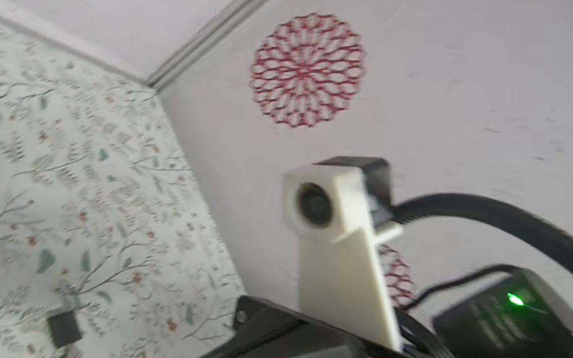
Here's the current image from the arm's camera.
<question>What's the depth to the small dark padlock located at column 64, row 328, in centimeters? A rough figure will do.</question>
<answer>approximately 37 centimeters</answer>
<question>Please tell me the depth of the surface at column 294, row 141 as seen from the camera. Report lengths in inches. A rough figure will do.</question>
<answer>approximately 34 inches</answer>
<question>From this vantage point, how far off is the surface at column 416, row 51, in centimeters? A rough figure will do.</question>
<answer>approximately 80 centimeters</answer>
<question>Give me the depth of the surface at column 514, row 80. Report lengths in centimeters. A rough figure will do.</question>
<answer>approximately 77 centimeters</answer>
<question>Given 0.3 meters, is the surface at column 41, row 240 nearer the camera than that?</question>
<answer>no</answer>
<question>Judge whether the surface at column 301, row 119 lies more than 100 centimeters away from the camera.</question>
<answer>no</answer>
